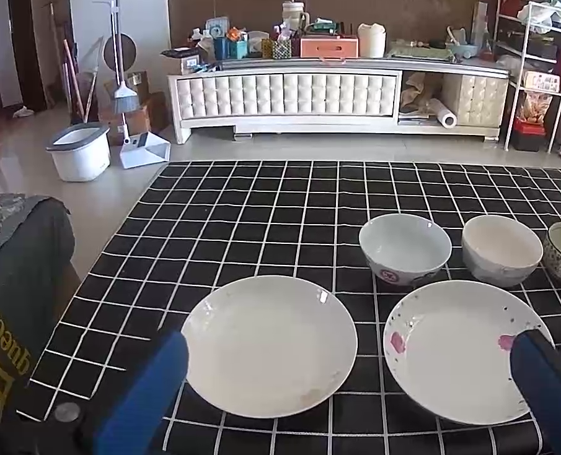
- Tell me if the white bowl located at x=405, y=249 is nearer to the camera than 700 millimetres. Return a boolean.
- True
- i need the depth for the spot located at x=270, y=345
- 400 millimetres
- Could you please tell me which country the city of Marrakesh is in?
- Marrakesh is in Morocco.
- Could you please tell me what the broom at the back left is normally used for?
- Sweeping floors
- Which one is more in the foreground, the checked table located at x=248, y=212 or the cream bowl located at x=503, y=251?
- The cream bowl
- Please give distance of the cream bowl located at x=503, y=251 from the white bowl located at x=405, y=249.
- 143 millimetres
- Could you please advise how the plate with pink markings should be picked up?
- Gently, by its rim
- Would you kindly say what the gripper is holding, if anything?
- The gripper does not appear to be holding anything.
